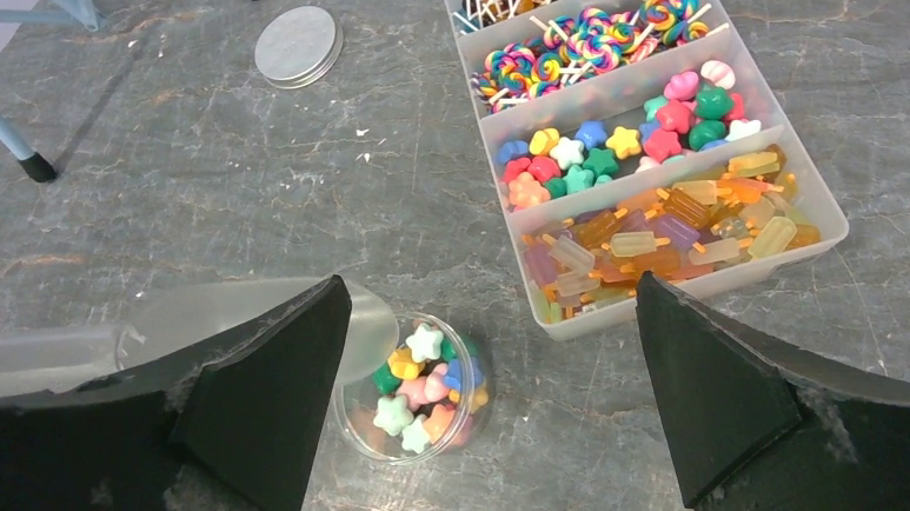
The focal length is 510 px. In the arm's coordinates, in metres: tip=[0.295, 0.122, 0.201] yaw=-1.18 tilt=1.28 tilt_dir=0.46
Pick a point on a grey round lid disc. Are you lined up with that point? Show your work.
Grey round lid disc: at (299, 40)
Where the gripper would land if lowered straight down: (560, 366)
Gap right in the image: about -0.220 m
Gap up in the image: about 0.292 m
Image right, in the arm's axes = (cos(yaw), sin(yaw)) = (cos(-1.18), sin(-1.18)) = (0.381, -0.925)
Image up, in the arm's axes = (-sin(yaw), cos(yaw)) = (0.925, 0.381)
Move = gap right * image right + gap up * image up = -0.220 * (0.381, -0.925) + 0.292 * (0.925, 0.381) = (0.186, 0.315) m
Target = tip + move = (0.295, 0.122) + (0.186, 0.315) = (0.481, 0.437) m
Distance to move = sqrt(0.186^2 + 0.315^2) = 0.366 m
Lined up (within 0.02 m)? 0.366 >= 0.02, so no
